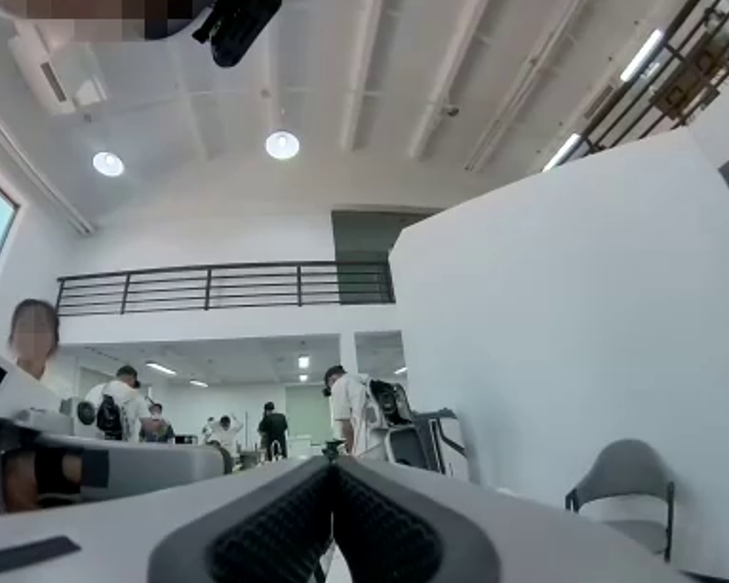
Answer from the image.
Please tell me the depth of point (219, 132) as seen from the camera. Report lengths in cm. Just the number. 435.3
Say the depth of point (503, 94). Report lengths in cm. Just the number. 436.2
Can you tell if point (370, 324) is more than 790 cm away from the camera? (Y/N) N.
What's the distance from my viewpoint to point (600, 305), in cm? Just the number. 135.3
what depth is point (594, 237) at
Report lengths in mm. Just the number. 1386
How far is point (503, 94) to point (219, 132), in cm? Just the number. 496.9
